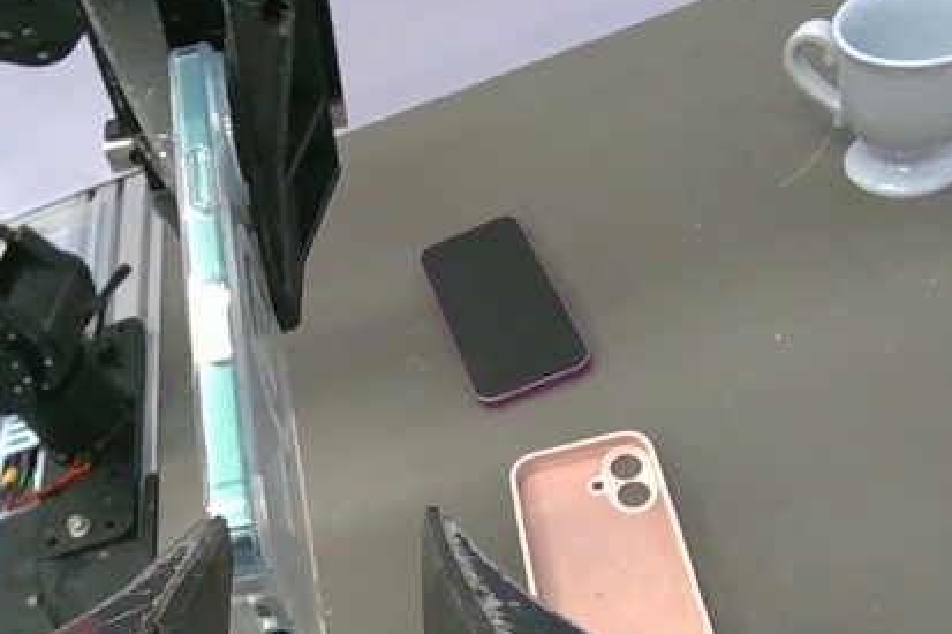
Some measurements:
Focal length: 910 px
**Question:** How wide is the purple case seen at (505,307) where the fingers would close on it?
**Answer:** roughly 6.8 centimetres

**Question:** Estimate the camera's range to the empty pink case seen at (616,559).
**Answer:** roughly 44.1 centimetres

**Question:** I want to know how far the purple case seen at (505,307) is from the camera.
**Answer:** roughly 56.2 centimetres

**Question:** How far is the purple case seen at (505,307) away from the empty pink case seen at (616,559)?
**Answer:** roughly 18.6 centimetres

